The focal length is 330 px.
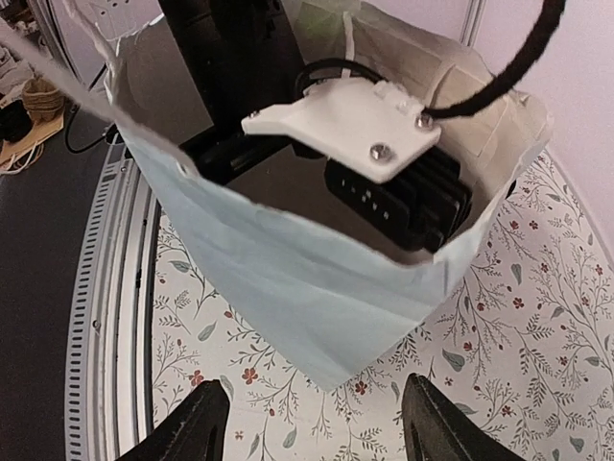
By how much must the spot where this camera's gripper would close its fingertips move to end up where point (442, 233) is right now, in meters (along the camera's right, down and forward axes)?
(0.041, -0.050, 0.005)

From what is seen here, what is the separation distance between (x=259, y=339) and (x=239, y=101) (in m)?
0.286

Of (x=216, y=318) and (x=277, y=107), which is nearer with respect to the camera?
(x=277, y=107)

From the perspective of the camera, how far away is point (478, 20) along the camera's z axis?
64.2 cm

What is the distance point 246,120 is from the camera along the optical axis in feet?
0.437

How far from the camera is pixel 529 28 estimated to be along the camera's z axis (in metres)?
0.492

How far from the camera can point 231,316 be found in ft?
1.218

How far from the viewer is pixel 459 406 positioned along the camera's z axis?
304 millimetres

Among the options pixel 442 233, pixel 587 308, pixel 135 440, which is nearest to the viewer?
pixel 442 233

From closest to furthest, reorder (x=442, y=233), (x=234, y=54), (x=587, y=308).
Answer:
(x=442, y=233) → (x=234, y=54) → (x=587, y=308)

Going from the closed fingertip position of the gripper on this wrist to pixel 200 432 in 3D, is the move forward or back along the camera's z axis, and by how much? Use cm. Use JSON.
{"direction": "back", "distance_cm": 1.7}

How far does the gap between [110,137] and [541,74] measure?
0.889 metres

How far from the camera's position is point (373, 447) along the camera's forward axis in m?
0.288

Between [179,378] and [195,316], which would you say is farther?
[195,316]

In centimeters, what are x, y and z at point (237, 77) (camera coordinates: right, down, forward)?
(-3.2, -6.7, 13.3)

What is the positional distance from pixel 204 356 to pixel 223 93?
306mm

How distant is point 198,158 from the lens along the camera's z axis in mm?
138

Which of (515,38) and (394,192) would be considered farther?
(515,38)

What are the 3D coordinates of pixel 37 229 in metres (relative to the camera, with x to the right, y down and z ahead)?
(-0.484, 0.002, 0.446)

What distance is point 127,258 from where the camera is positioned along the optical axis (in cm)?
41.4

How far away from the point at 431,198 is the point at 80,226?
540 mm

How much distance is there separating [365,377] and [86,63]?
87.8cm

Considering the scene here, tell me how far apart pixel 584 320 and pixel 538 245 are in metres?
0.136

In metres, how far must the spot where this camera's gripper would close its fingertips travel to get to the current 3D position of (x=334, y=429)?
0.263

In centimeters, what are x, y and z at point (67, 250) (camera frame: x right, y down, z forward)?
(-38.3, 3.5, 42.2)

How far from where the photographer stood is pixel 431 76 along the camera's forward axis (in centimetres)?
15.4

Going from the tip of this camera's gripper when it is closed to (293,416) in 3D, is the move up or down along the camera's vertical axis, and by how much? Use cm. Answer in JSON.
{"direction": "down", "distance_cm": 14.8}
